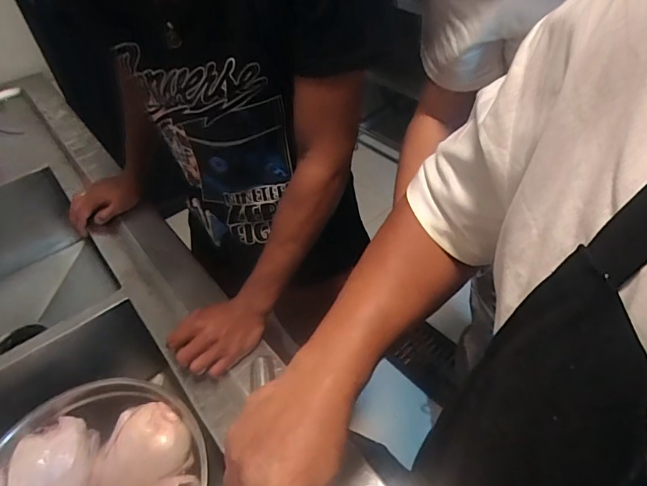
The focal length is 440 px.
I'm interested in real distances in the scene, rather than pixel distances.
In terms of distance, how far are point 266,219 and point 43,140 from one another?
2.405 ft

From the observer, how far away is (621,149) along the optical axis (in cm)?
19.2

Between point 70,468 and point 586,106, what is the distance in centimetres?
72.9

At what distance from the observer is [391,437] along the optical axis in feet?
4.29

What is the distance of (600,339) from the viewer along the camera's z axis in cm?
19.5

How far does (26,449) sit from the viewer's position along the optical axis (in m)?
0.62

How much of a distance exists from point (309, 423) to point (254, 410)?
47 millimetres

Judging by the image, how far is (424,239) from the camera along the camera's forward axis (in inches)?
15.20

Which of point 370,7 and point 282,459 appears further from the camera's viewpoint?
point 370,7

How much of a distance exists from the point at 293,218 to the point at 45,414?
46.7 cm

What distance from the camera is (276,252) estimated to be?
0.58 metres

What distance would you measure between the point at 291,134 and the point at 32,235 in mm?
771

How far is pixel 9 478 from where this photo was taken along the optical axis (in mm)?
608

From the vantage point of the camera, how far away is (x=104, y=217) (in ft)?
2.68

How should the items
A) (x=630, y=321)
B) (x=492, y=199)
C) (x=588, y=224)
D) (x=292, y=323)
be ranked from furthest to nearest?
(x=292, y=323)
(x=492, y=199)
(x=588, y=224)
(x=630, y=321)

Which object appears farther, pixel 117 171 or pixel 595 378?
pixel 117 171

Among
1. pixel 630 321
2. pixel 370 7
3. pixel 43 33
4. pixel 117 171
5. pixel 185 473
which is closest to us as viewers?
pixel 630 321

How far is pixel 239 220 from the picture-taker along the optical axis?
25.73 inches

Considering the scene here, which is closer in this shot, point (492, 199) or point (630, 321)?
point (630, 321)

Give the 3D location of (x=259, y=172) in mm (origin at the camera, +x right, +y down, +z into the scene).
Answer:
(-87, -96, 602)

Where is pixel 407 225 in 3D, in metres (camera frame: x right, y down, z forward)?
(0.076, -0.016, 0.402)

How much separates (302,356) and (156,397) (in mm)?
414

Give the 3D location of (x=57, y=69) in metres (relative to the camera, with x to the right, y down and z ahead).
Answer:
(-0.861, -0.562, 1.422)
